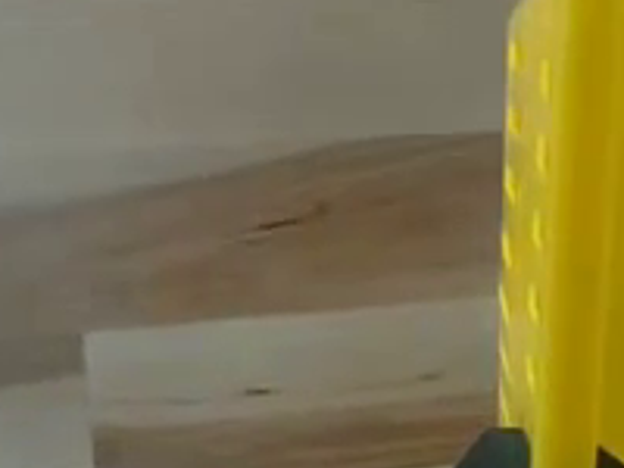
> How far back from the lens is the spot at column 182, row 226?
The spot at column 182, row 226 is at a depth of 26 cm.
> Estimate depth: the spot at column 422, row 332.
The camera depth at the spot at column 422, row 332 is 27 cm.
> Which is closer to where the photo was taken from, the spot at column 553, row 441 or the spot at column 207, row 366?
Looking at the spot at column 553, row 441 and the spot at column 207, row 366, the camera sits closer to the spot at column 553, row 441.
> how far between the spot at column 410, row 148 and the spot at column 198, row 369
The real-world distance between the spot at column 410, row 148 and the spot at column 198, row 369 is approximately 8 cm.
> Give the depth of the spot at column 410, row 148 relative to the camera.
The spot at column 410, row 148 appears at a camera distance of 27 cm.
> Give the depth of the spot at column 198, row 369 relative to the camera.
The depth of the spot at column 198, row 369 is 26 cm.
